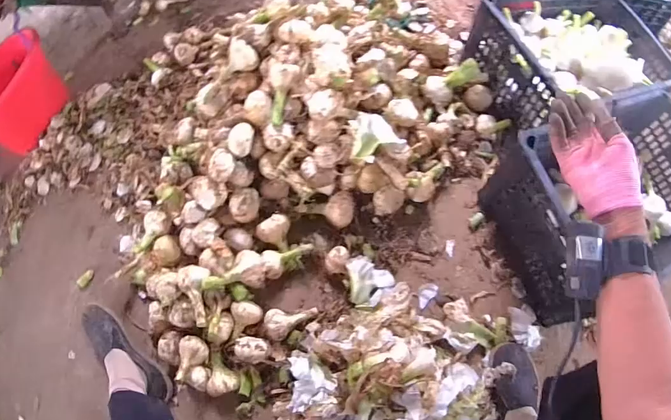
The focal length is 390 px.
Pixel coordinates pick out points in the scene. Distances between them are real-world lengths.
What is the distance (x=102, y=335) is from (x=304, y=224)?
17.32 inches

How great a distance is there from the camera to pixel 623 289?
27.3 centimetres

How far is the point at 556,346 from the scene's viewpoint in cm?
62.6

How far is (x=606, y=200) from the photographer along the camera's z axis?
1.022 feet

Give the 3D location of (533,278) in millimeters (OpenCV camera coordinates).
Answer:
(356, 116, 635)

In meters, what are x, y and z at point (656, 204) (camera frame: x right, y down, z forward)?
(0.675, -0.037, 0.627)

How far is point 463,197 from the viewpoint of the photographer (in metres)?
0.74

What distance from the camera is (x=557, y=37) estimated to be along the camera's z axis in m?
0.71

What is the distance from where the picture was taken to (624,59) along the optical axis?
65.6 cm

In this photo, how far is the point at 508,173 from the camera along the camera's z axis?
0.62 m

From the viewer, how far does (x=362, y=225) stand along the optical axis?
0.71 m

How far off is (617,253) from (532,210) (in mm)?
295

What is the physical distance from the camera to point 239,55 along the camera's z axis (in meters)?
0.65

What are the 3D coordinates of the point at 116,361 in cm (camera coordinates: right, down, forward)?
(-38.7, 24.6, 56.5)
